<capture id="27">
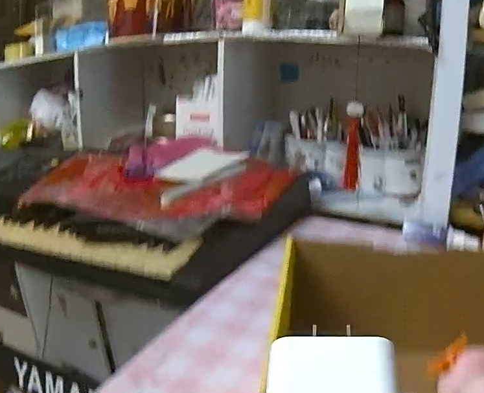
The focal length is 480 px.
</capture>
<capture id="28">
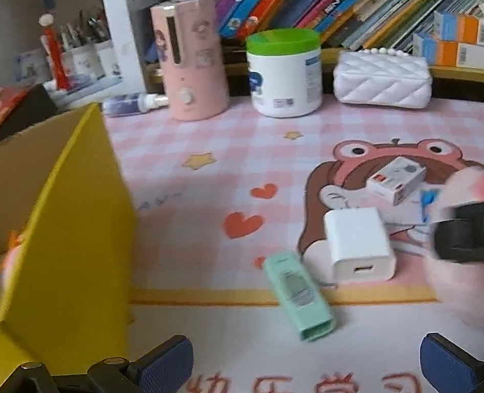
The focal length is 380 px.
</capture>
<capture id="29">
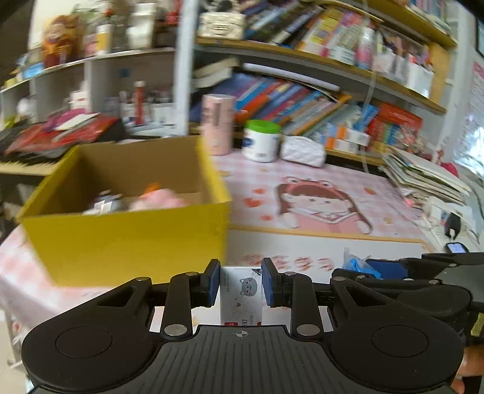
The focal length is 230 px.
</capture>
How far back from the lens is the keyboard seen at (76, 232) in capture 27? approx. 0.71 m
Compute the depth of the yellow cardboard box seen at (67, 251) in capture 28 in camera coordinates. approx. 0.19 m
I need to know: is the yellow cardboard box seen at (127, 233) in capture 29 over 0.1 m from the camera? yes
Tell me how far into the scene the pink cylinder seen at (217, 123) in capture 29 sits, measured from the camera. approx. 0.57 m
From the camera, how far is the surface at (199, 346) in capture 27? approx. 0.48 m
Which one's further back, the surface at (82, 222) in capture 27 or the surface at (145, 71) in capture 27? the surface at (145, 71) in capture 27
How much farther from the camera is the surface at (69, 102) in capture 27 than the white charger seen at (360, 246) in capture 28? 0.98 m
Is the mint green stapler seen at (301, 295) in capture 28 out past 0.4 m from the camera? no
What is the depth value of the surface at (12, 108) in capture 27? approx. 1.33 m
